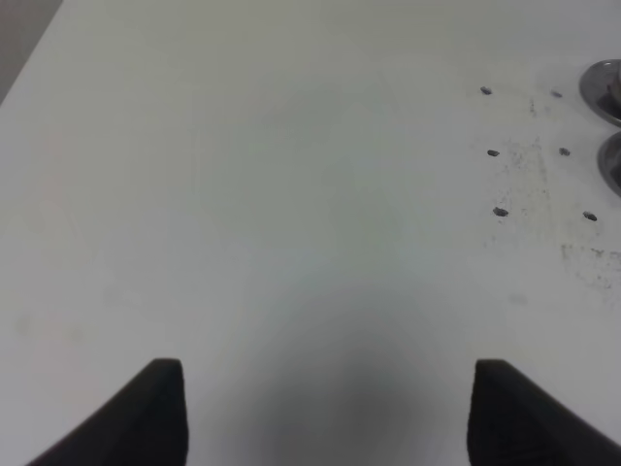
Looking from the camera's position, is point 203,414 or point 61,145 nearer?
point 203,414

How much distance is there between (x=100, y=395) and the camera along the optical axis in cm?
35.1

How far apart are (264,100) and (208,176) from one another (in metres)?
0.098

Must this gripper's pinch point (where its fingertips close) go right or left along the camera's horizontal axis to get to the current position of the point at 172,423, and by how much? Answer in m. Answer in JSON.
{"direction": "left", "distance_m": 0.026}

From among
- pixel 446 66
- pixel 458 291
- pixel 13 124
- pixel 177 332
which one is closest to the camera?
pixel 177 332

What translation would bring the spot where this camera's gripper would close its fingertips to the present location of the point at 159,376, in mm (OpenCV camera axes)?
(-32, -5, -16)

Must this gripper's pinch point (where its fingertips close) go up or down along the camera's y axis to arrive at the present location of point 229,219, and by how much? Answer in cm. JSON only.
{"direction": "up", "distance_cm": 4.3}

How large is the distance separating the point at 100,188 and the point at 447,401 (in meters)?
0.290

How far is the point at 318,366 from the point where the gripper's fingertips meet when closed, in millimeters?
253

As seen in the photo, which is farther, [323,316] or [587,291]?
[587,291]

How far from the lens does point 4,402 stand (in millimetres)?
346

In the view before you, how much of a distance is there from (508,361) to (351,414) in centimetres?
10.9

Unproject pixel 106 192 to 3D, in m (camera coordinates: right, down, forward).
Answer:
(-0.157, -0.033, 0.443)

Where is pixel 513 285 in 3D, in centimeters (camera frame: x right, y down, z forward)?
(14.0, 3.5, 41.7)

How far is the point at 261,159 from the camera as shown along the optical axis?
18.59 inches

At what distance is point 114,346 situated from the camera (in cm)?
37.1

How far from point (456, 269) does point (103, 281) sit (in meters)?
0.245

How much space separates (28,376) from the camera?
0.356 meters

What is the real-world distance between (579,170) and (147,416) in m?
0.466

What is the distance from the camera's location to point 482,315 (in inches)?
15.82

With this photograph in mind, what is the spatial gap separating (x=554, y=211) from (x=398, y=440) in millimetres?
225

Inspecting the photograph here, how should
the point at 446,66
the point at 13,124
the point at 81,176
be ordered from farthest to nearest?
the point at 446,66, the point at 13,124, the point at 81,176

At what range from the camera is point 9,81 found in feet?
1.674

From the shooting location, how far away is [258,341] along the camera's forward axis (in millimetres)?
379

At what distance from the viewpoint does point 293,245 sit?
1.396 ft

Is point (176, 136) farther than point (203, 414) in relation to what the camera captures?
Yes

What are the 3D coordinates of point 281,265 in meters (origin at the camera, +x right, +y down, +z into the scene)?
(-0.024, 0.020, 0.415)
